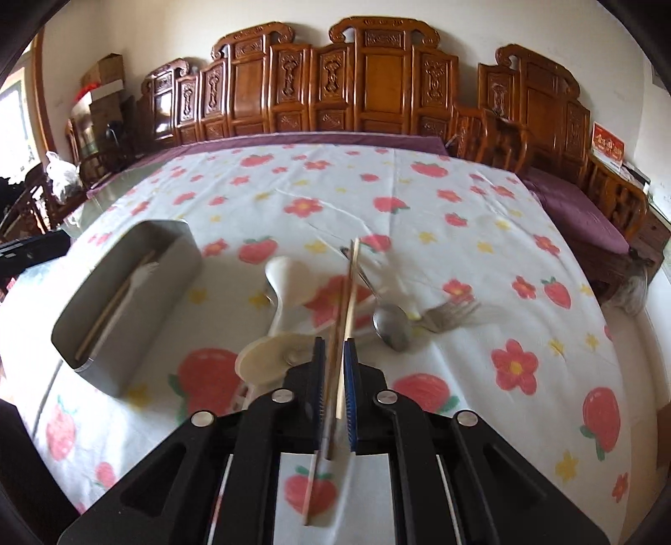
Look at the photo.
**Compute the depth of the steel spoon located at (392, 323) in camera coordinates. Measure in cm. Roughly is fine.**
It's 21 centimetres away.

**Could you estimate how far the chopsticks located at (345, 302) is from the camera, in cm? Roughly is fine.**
Close to 23 centimetres.

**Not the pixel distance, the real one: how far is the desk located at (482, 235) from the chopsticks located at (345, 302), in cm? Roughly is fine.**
Best guess: 23 centimetres.

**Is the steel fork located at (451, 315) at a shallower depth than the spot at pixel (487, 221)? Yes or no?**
Yes.

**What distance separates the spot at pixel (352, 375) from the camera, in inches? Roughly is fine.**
The spot at pixel (352, 375) sits about 4 inches away.

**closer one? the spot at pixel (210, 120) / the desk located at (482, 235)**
The desk located at (482, 235).

